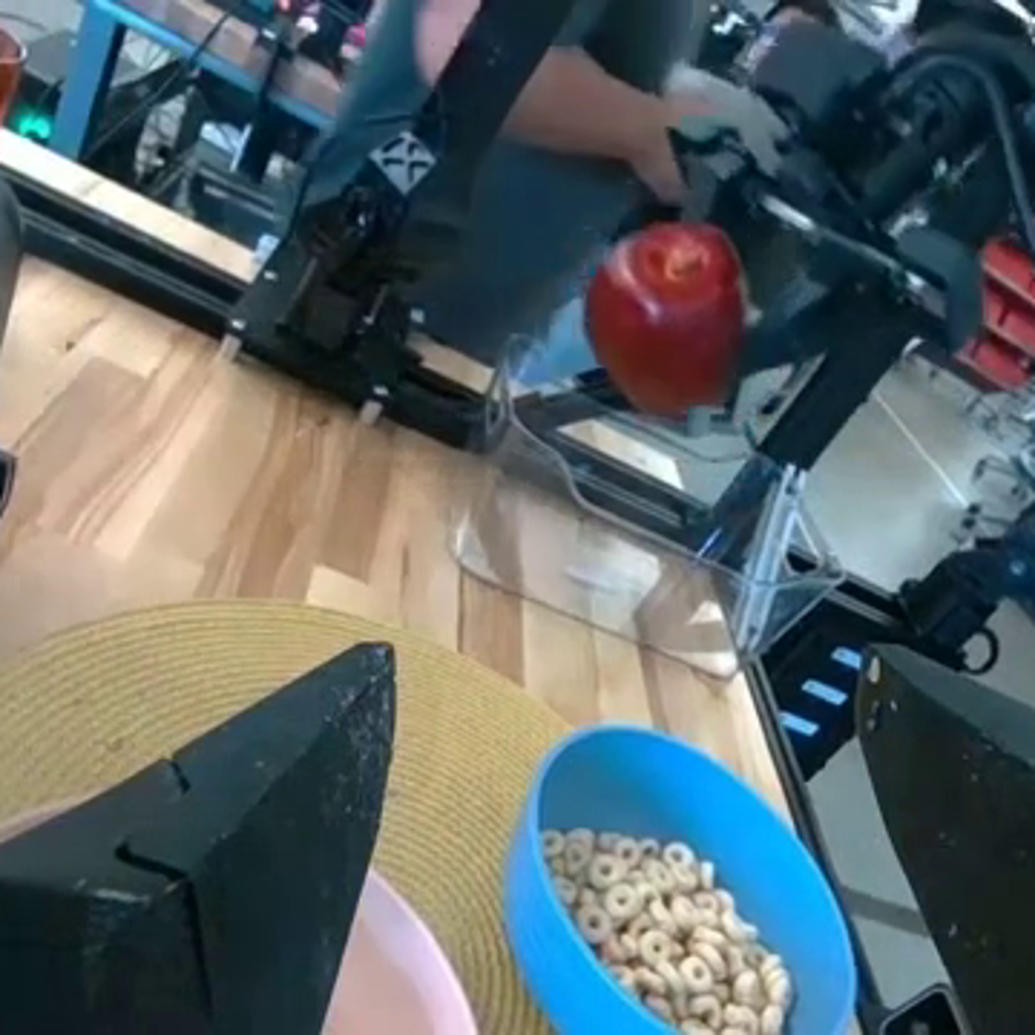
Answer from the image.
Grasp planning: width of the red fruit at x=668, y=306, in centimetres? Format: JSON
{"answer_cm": 7}
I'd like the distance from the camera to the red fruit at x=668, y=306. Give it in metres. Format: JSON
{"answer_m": 0.40}
